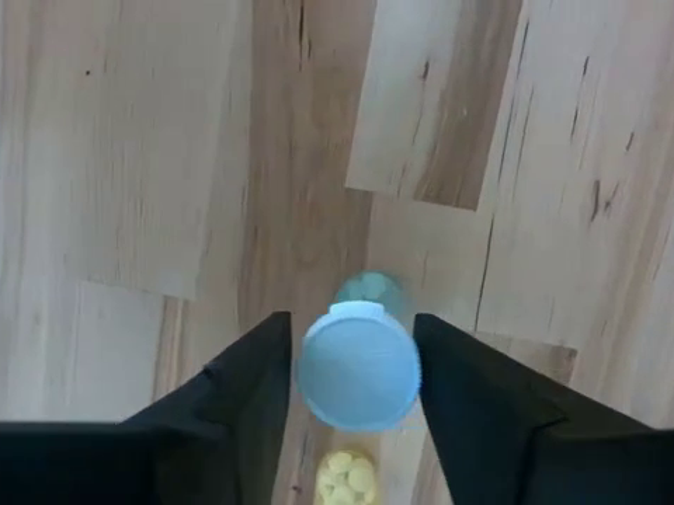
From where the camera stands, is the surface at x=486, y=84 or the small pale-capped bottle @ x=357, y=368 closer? the small pale-capped bottle @ x=357, y=368
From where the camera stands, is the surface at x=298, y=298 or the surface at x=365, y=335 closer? the surface at x=365, y=335
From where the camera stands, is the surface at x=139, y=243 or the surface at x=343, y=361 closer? the surface at x=343, y=361
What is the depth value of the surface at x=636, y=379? 0.169 meters
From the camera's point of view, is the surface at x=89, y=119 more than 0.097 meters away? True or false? true
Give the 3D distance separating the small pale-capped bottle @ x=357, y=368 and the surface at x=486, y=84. 0.110 meters
